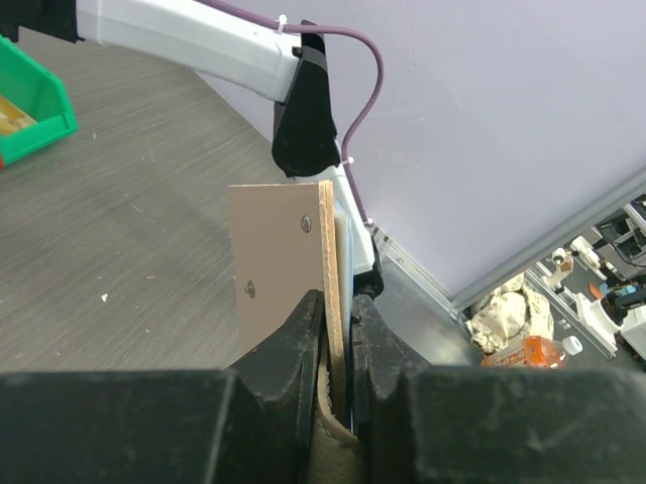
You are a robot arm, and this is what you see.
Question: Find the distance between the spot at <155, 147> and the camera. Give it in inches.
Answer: 28.4 inches

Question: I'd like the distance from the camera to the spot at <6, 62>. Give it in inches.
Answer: 22.4 inches

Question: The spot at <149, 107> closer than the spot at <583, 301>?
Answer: yes

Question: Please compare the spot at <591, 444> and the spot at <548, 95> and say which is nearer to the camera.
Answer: the spot at <591, 444>

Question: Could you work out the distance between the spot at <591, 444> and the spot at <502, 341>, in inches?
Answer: 38.6 inches

